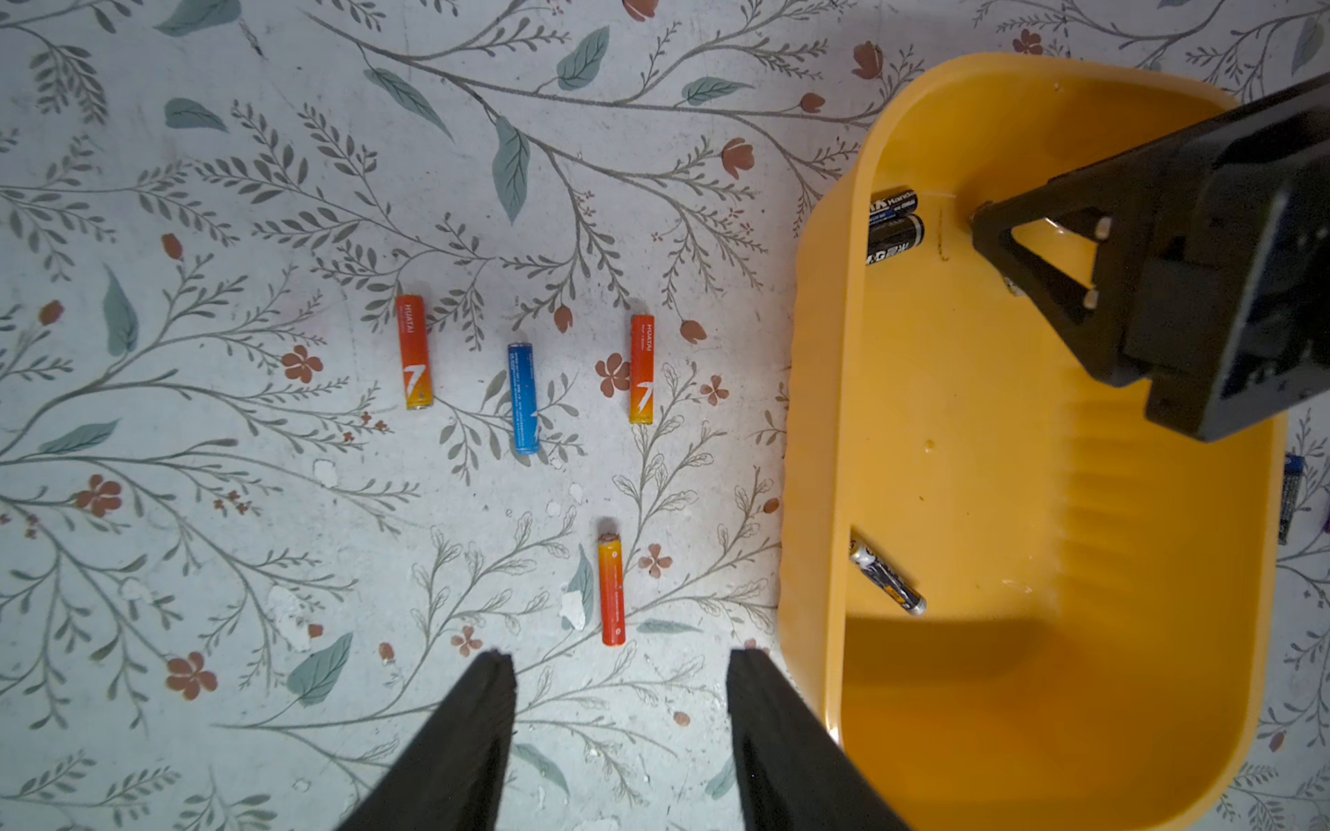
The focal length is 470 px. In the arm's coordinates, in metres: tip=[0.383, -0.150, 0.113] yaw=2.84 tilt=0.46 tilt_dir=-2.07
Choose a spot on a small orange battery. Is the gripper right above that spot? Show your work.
Small orange battery: pixel (612, 549)
Spot straight below the gripper: (611, 533)
Gap right in the image ≈ 0.001 m
Gap up in the image ≈ -0.005 m
Image right, in the arm's axes = (cos(yaw), sin(yaw)) = (cos(2.84), sin(2.84)) = (-0.955, 0.297)
Image up, in the arm's axes = (-sin(yaw), cos(yaw)) = (-0.297, -0.955)
Move = gap right * image right + gap up * image up = 0.001 * (-0.955, 0.297) + (-0.005) * (-0.297, -0.955) = (0.001, 0.005) m
Goal = tip + move = (0.383, -0.150) + (0.001, 0.005) = (0.384, -0.145) m
Distance to move = sqrt(0.001^2 + 0.005^2) = 0.005 m
Lined up (within 0.02 m)? 0.005 < 0.02, so yes
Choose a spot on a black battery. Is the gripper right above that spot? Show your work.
Black battery: pixel (893, 235)
Spot straight below the gripper: (611, 533)
Gap right in the image ≈ 0.123 m
Gap up in the image ≈ 0.121 m
Image right, in the arm's axes = (cos(yaw), sin(yaw)) = (cos(2.84), sin(2.84)) = (-0.955, 0.297)
Image up, in the arm's axes = (-sin(yaw), cos(yaw)) = (-0.297, -0.955)
Move = gap right * image right + gap up * image up = 0.123 * (-0.955, 0.297) + 0.121 * (-0.297, -0.955) = (-0.153, -0.079) m
Goal = tip + move = (0.383, -0.150) + (-0.153, -0.079) = (0.230, -0.229) m
Distance to move = sqrt((-0.153)^2 + (-0.079)^2) = 0.172 m
Lined up (within 0.02 m)? 0.172 >= 0.02, so no
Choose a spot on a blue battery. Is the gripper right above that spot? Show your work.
Blue battery: pixel (519, 350)
Spot straight below the gripper: (611, 533)
Gap right in the image ≈ -0.037 m
Gap up in the image ≈ 0.072 m
Image right, in the arm's axes = (cos(yaw), sin(yaw)) = (cos(2.84), sin(2.84)) = (-0.955, 0.297)
Image up, in the arm's axes = (-sin(yaw), cos(yaw)) = (-0.297, -0.955)
Move = gap right * image right + gap up * image up = -0.037 * (-0.955, 0.297) + 0.072 * (-0.297, -0.955) = (0.014, -0.080) m
Goal = tip + move = (0.383, -0.150) + (0.014, -0.080) = (0.397, -0.230) m
Distance to move = sqrt(0.014^2 + (-0.080)^2) = 0.081 m
Lined up (within 0.02 m)? 0.081 >= 0.02, so no
